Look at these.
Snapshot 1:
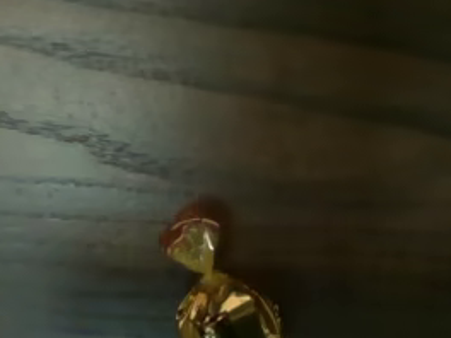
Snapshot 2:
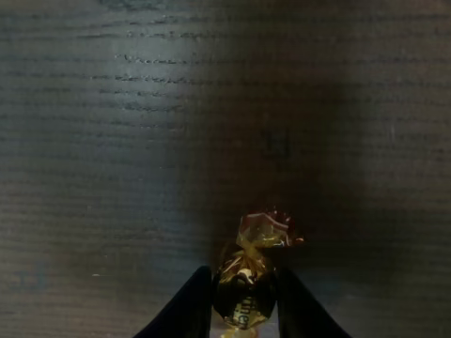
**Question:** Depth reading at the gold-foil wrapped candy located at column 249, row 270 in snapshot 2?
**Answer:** It's 8.5 cm away.

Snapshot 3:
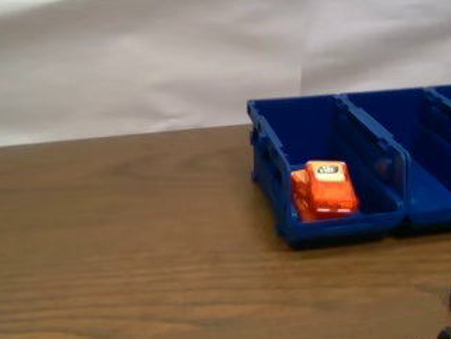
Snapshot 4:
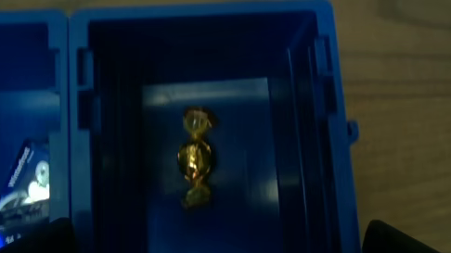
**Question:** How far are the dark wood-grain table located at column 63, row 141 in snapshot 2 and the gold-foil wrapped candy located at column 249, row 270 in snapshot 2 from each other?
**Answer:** Estimated: 6.9 cm.

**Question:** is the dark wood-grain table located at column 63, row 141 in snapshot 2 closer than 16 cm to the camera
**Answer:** Yes.

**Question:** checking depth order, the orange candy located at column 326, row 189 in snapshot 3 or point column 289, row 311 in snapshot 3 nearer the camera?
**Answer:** Point column 289, row 311 in snapshot 3, I think.

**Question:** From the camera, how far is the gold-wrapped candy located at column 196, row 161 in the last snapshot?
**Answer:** The gold-wrapped candy located at column 196, row 161 in the last snapshot sits about 17.3 cm away.

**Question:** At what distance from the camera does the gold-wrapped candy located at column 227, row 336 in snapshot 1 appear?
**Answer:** Somewhere near 11.6 cm.

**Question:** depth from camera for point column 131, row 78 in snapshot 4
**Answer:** Its depth is about 16.5 cm.

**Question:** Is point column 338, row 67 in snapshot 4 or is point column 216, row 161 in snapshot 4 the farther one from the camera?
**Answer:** Point column 216, row 161 in snapshot 4 is further.

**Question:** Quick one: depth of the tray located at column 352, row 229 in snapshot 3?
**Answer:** The tray located at column 352, row 229 in snapshot 3 sits about 38.2 cm away.

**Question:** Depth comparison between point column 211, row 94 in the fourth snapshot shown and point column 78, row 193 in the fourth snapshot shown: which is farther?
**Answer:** That would be point column 211, row 94 in the fourth snapshot shown.

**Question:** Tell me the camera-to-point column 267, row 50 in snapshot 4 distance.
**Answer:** Point column 267, row 50 in snapshot 4 sits about 15.2 cm away.

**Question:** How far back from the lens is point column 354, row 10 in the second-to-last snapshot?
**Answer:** Its depth is about 57.8 cm.

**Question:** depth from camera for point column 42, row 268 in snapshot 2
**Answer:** Maybe 11.5 cm.

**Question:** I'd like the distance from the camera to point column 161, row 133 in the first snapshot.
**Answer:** Looks like 12.4 cm.

